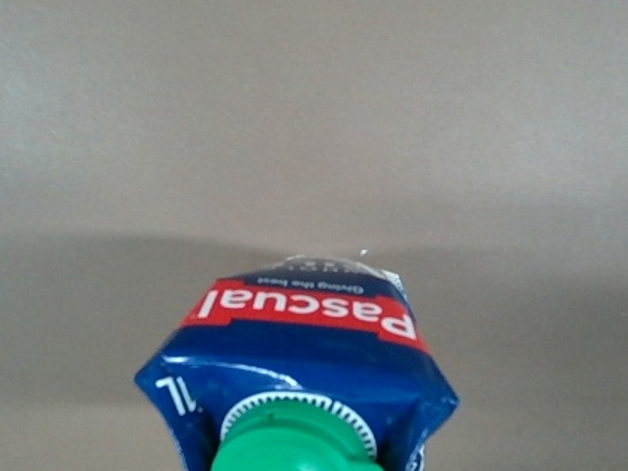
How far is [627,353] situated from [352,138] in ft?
0.767

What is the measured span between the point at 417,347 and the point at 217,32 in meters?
0.259

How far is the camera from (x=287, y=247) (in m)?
0.349

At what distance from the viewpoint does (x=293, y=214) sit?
34.7 centimetres

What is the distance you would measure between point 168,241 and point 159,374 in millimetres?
236

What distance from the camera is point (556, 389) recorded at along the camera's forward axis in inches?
14.72

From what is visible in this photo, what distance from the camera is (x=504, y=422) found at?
374 millimetres

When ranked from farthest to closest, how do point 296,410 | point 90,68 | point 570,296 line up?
point 570,296
point 90,68
point 296,410

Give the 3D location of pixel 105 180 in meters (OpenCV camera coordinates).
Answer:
(-0.118, -0.031, 0.337)

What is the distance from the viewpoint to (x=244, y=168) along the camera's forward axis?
1.120 feet

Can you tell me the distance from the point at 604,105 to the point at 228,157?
0.232 meters

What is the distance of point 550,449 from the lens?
0.380 meters

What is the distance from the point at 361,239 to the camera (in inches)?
13.84

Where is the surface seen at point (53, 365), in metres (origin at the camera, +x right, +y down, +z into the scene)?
(-0.155, 0.078, 0.349)

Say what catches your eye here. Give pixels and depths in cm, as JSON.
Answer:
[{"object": "milk", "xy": [302, 389], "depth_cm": 11.2}]

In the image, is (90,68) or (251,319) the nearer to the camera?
(251,319)

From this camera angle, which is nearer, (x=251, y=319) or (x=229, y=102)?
(x=251, y=319)

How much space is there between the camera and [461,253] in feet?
1.171
